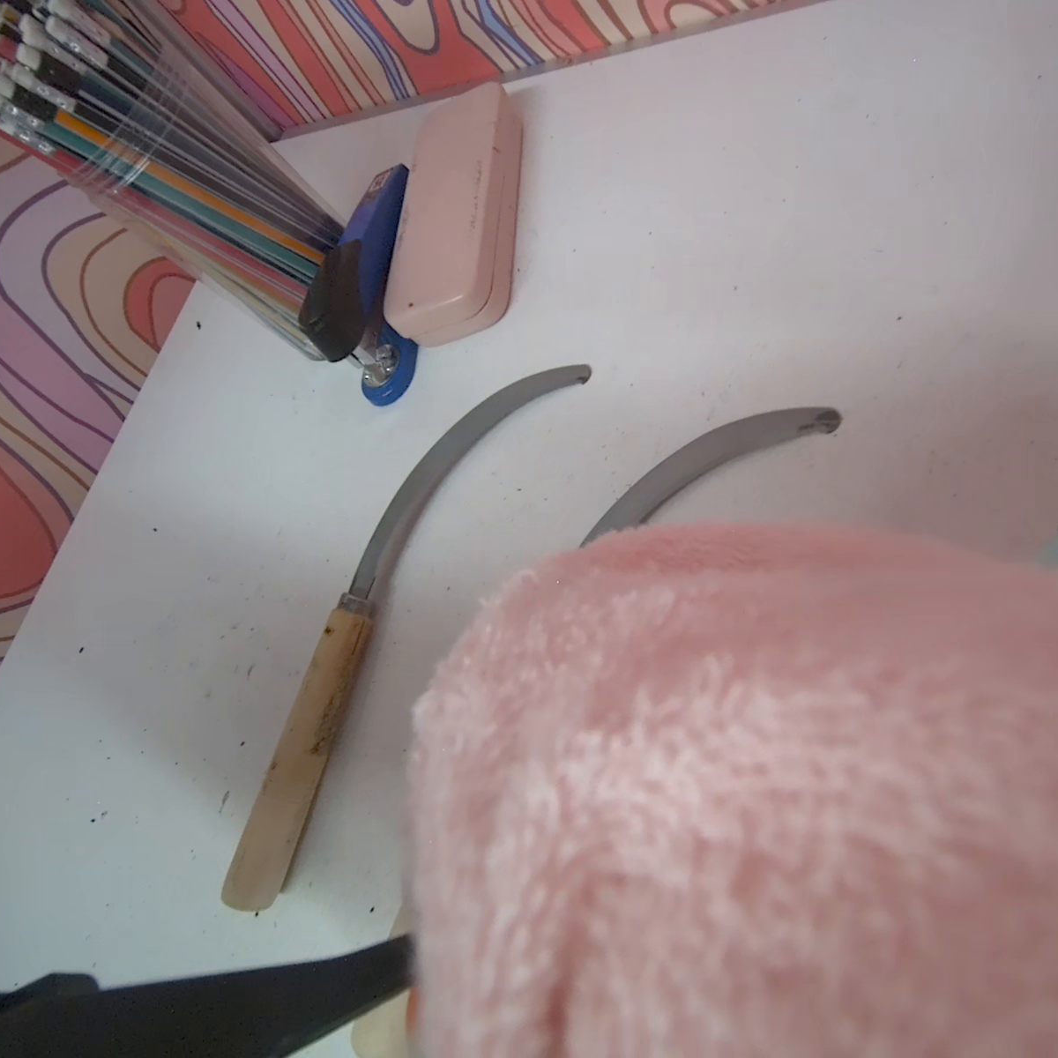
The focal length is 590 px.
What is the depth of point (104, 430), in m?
0.567
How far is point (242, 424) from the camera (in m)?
0.431
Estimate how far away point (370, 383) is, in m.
0.363
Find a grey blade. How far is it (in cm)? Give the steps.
Pixel: (772, 428)
Endpoints: (610, 508), (821, 407)
Span in the image = sqrt((821 - 610)**2 + (508 - 407)**2) = 234 px
Real span ~ 9.7 cm
Distance from the camera = focal length * real span / span in the image = 590 * 9.7 / 234 = 24.5 cm
